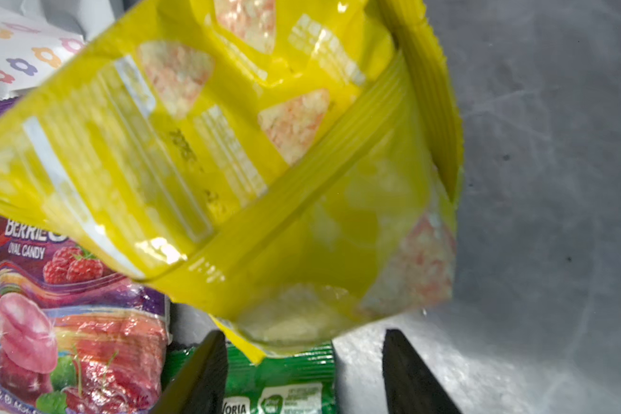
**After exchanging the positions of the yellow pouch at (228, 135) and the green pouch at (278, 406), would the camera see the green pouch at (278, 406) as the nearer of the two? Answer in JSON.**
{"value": "yes"}

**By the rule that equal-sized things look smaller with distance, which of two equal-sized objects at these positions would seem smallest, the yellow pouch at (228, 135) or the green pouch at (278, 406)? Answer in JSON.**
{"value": "the green pouch"}

